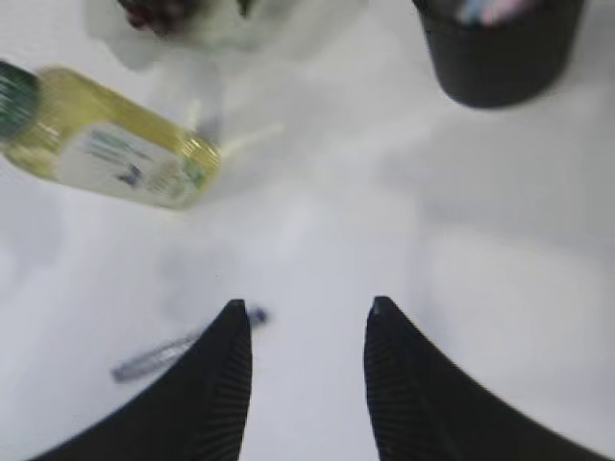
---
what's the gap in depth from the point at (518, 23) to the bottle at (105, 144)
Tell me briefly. Close to 7.2 centimeters.
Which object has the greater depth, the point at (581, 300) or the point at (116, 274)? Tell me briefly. The point at (116, 274).
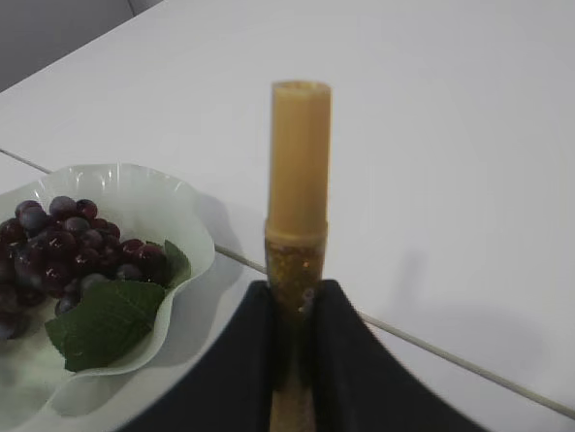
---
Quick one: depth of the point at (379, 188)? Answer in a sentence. The camera is 41.6 centimeters from the point at (379, 188).
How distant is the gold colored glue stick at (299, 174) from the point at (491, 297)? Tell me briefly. Looks like 27.2 centimeters.
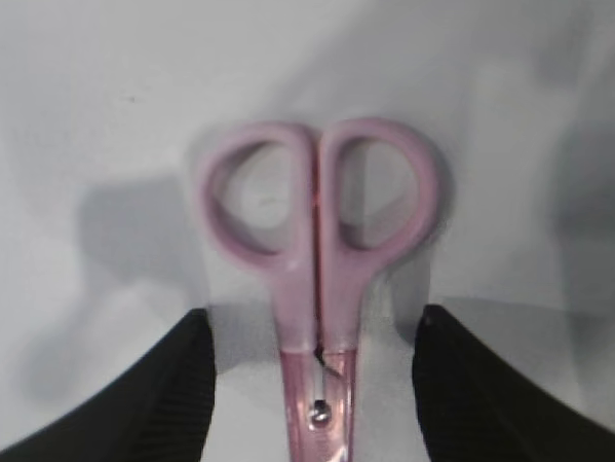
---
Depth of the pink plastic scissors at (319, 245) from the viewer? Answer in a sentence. That's 11.6 centimeters.
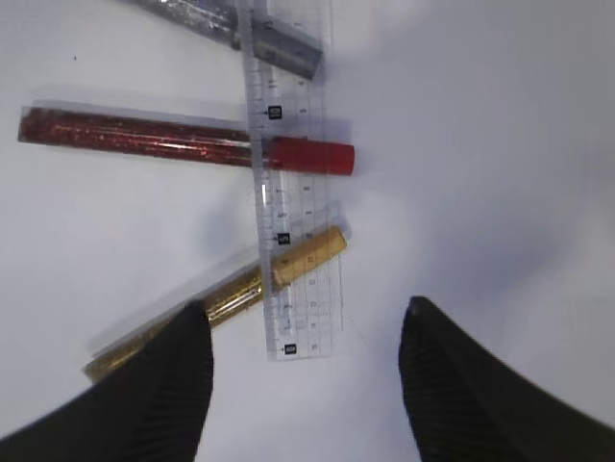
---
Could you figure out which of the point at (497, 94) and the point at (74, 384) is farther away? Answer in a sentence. That's the point at (74, 384).
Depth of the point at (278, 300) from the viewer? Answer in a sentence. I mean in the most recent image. It's roughly 21.3 centimeters from the lens.
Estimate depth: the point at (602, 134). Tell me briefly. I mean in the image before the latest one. Depth: 10.9 centimeters.
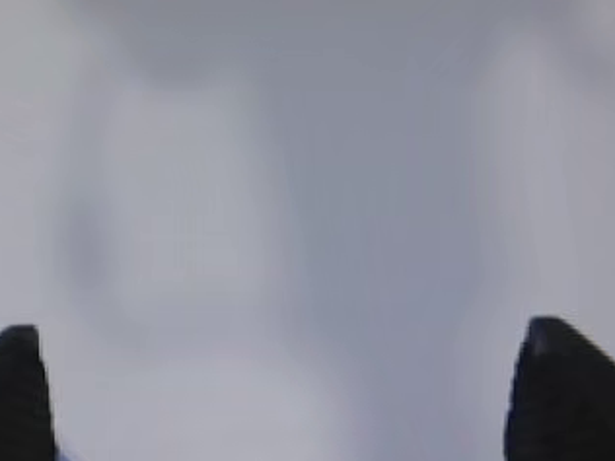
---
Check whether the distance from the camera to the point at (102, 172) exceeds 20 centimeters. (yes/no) Yes.
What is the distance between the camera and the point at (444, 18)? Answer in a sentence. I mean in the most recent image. Its depth is about 31.4 centimeters.
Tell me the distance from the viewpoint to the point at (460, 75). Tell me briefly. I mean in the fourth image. 19.0 centimeters, roughly.
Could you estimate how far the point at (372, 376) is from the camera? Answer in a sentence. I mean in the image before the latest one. It's 22.4 centimeters away.
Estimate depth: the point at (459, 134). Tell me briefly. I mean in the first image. Approximately 29.9 centimeters.
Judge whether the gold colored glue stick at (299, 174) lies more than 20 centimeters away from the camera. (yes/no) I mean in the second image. No.
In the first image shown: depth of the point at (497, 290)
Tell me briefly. 27.4 centimeters or so.
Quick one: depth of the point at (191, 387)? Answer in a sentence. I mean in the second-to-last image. I'd estimate 9.9 centimeters.
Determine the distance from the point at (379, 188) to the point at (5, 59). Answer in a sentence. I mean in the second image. That's roughly 92.0 centimeters.
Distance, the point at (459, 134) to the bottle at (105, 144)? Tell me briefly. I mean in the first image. ~21.3 centimeters
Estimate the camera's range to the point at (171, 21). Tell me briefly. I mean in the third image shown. 10.1 centimeters from the camera.
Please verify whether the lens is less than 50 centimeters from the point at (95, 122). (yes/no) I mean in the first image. Yes.
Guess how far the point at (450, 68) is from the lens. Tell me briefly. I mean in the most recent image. Approximately 31.5 centimeters.
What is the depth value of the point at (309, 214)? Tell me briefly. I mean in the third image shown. Around 11.2 centimeters.
